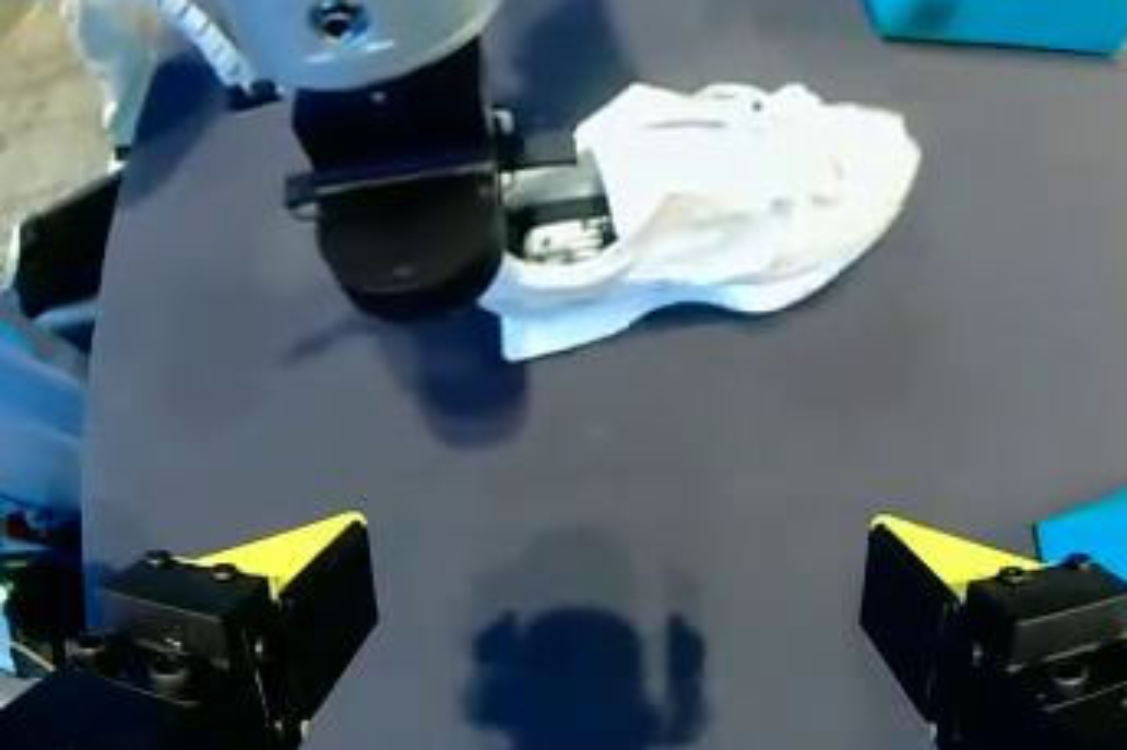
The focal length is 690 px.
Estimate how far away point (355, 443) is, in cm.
38.9
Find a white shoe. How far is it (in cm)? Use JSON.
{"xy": [748, 194], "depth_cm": 36.0}
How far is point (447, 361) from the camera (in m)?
0.41
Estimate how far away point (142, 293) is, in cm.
41.6
